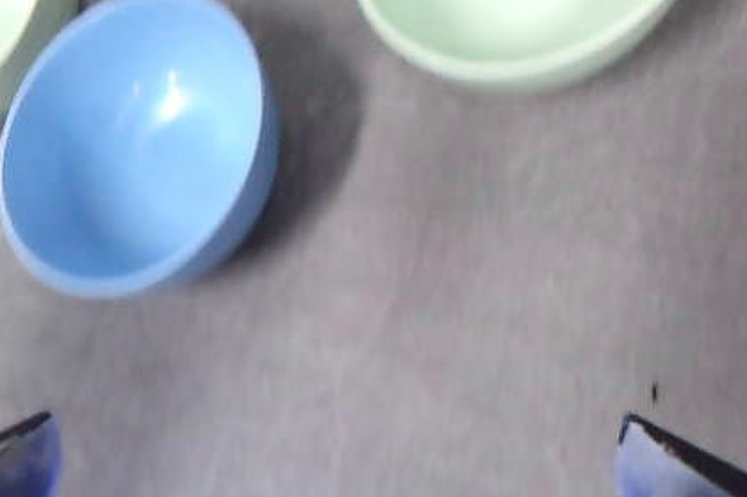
Left or right of the claw is the blue bowl located at (136,134)? Answer in JSON.
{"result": "left"}
How much distance separates the camera from the blue bowl located at (136,134) (millimetres)? Answer in JSON.
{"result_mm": 409}
